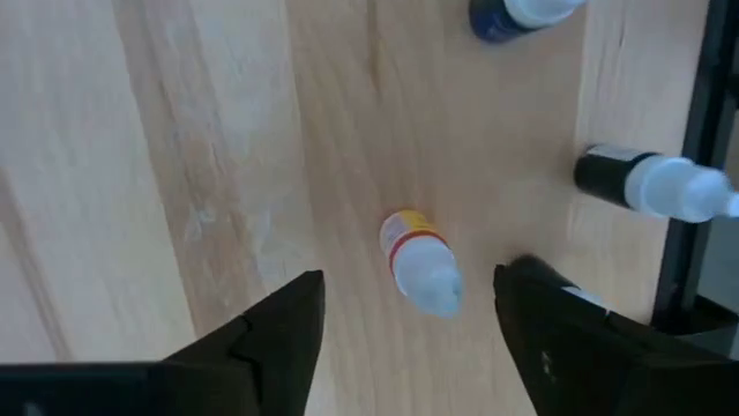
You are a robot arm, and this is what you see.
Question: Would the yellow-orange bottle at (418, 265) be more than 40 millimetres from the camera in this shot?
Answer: yes

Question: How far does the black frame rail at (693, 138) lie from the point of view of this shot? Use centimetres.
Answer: ~13.7 centimetres

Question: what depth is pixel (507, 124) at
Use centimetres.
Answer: ~12.4 centimetres

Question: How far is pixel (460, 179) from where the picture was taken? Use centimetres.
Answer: ~12.8 centimetres

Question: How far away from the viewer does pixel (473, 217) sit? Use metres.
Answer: ~0.133 metres

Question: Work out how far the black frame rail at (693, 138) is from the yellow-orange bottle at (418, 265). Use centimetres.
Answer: ~12.2 centimetres

